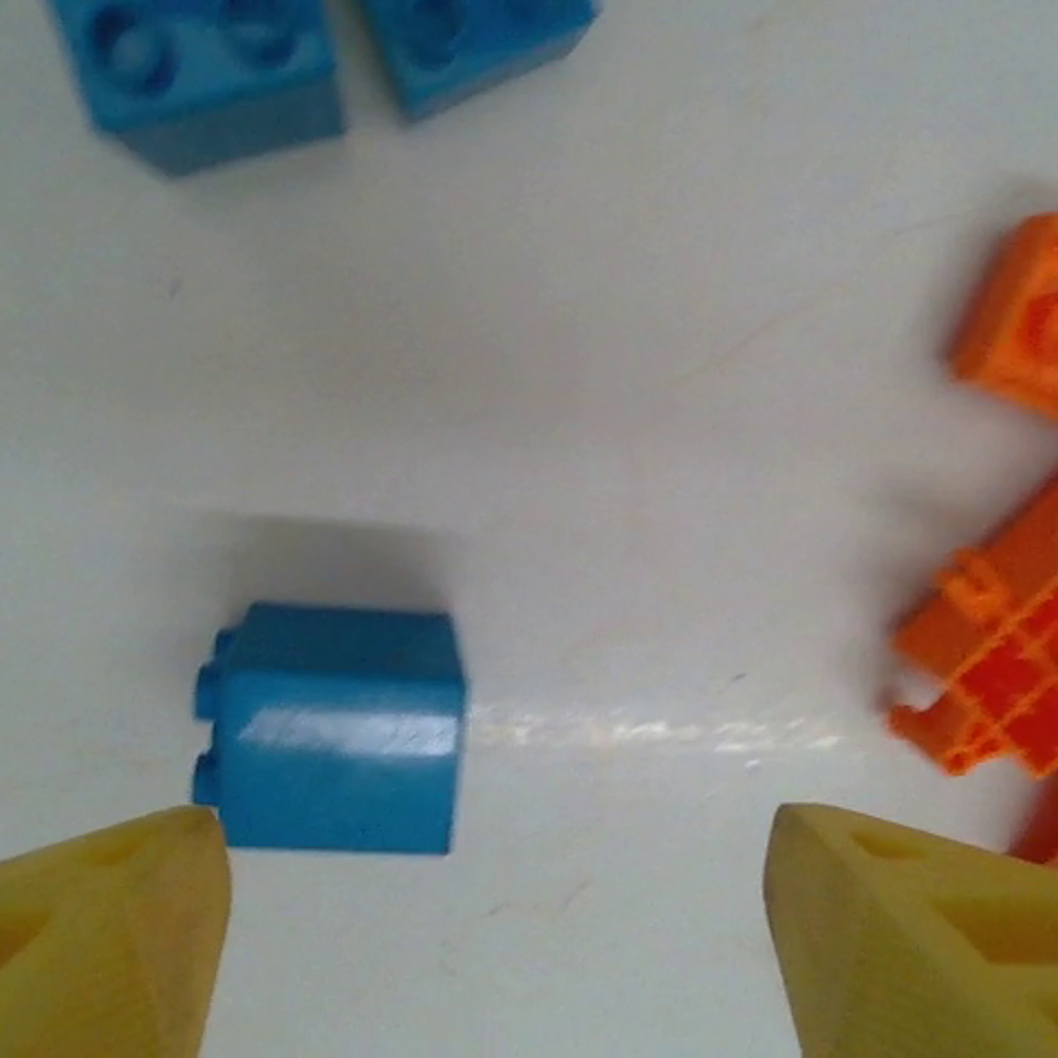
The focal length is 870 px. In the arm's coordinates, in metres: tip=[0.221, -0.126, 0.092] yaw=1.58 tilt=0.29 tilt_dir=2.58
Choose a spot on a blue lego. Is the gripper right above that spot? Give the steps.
Blue lego: at (336, 706)
Where the gripper would land: (451, 694)
Gap right in the picture: about -0.018 m
Gap up in the picture: about -0.001 m
Picture right, in the arm's axes = (cos(yaw), sin(yaw)) = (cos(1.58), sin(1.58)) = (-0.009, 1.000)
Picture up, in the arm's axes = (-sin(yaw), cos(yaw)) = (-1.000, -0.009)
Move = gap right * picture right + gap up * picture up = -0.018 * (-0.009, 1.000) + (-0.001) * (-1.000, -0.009) = (0.001, -0.018) m
New position = tip + move = (0.221, -0.126) + (0.001, -0.018) = (0.222, -0.144) m
Length of the move = sqrt(0.001^2 + (-0.018)^2) = 0.018 m
Lined up (within 0.02 m)? 0.018 < 0.02, so yes
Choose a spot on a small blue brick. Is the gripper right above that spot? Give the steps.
Small blue brick: at (448, 49)
Where the gripper would land: (451, 694)
Gap right in the picture: about 0.003 m
Gap up in the picture: about 0.095 m
Picture right, in the arm's axes = (cos(yaw), sin(yaw)) = (cos(1.58), sin(1.58)) = (-0.009, 1.000)
Picture up, in the arm's axes = (-sin(yaw), cos(yaw)) = (-1.000, -0.009)
Move = gap right * picture right + gap up * picture up = 0.003 * (-0.009, 1.000) + 0.095 * (-1.000, -0.009) = (-0.095, 0.002) m
New position = tip + move = (0.221, -0.126) + (-0.095, 0.002) = (0.126, -0.124) m
Length of the move = sqrt((-0.095)^2 + 0.002^2) = 0.095 m
Lined up (within 0.02 m)? 0.095 >= 0.02, so no
